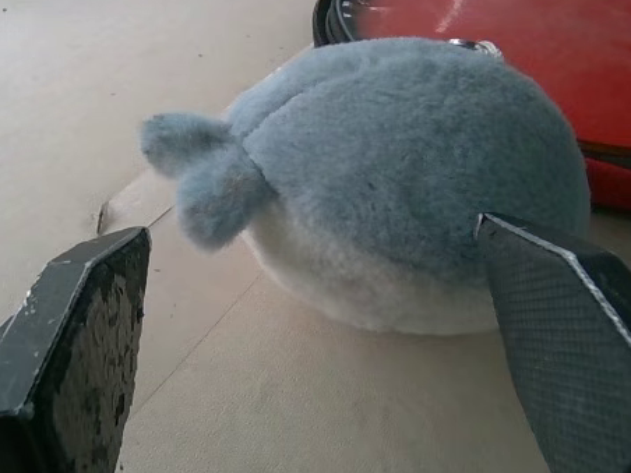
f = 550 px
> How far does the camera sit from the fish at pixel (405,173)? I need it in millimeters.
about 108 mm
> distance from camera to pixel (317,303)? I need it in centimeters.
about 13.1 cm
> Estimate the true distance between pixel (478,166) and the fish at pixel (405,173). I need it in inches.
about 0.5 in
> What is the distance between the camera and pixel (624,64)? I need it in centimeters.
about 21.3 cm
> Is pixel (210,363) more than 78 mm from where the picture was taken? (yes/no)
yes
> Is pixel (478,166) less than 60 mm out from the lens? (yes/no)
no
